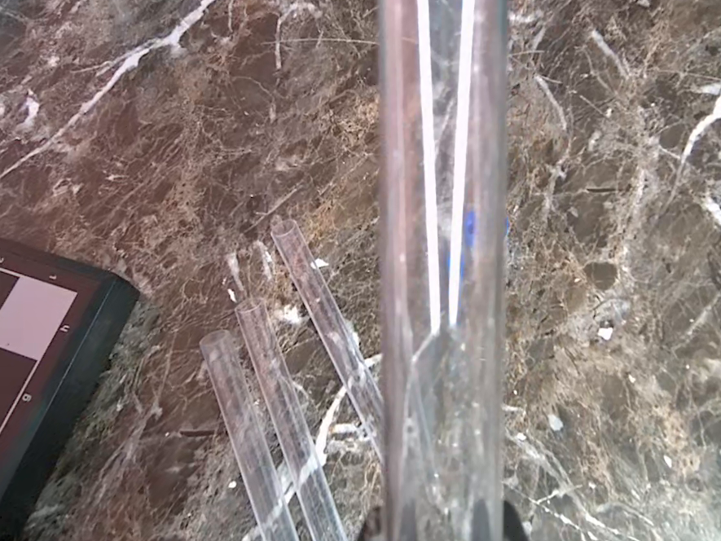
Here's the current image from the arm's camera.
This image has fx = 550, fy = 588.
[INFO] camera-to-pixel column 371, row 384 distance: 29 centimetres
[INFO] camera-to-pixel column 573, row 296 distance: 29 centimetres
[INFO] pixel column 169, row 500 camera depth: 28 centimetres
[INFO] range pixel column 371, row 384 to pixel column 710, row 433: 17 centimetres
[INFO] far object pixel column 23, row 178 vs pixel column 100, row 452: pixel column 23, row 178
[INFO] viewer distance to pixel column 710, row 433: 25 centimetres
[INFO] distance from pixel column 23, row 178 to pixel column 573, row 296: 34 centimetres
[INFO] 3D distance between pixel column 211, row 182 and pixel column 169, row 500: 16 centimetres
